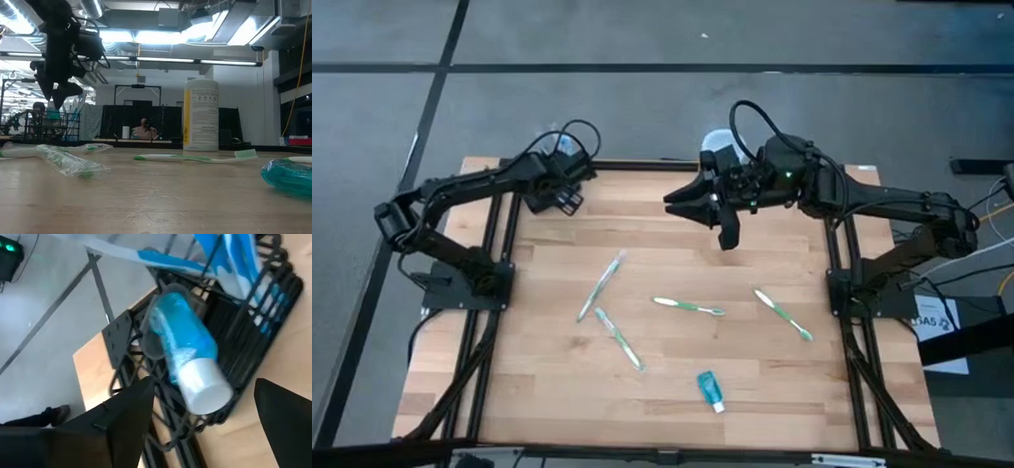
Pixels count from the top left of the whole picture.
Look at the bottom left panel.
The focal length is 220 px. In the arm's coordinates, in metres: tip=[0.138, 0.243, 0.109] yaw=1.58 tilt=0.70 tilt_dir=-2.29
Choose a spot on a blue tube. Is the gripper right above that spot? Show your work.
Blue tube: pixel (182, 353)
Spot straight below the gripper: (204, 386)
Gap right in the picture ≈ -0.016 m
Gap up in the picture ≈ 0.017 m
Picture right, in the arm's axes = (cos(yaw), sin(yaw)) = (cos(1.58), sin(1.58)) = (-0.009, 1.000)
Picture up, in the arm's axes = (-sin(yaw), cos(yaw)) = (-1.000, -0.009)
Move = gap right * picture right + gap up * picture up = -0.016 * (-0.009, 1.000) + 0.017 * (-1.000, -0.009) = (-0.017, -0.016) m
Goal = tip + move = (0.138, 0.243) + (-0.017, -0.016) = (0.121, 0.227) m
Length of the move = sqrt((-0.017)^2 + (-0.016)^2) = 0.023 m
Lined up (within 0.02 m)? 0.023 >= 0.02, so no
